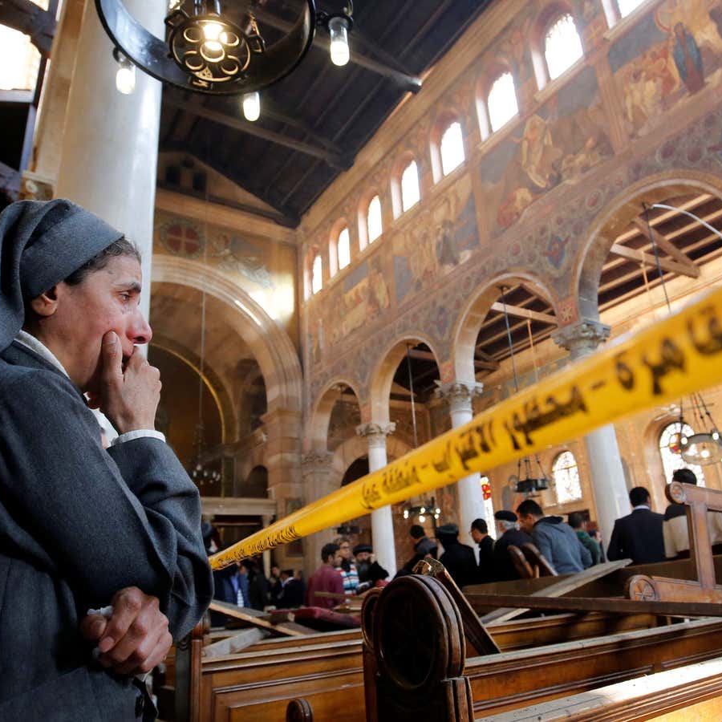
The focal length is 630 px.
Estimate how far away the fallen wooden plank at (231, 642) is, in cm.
373.5
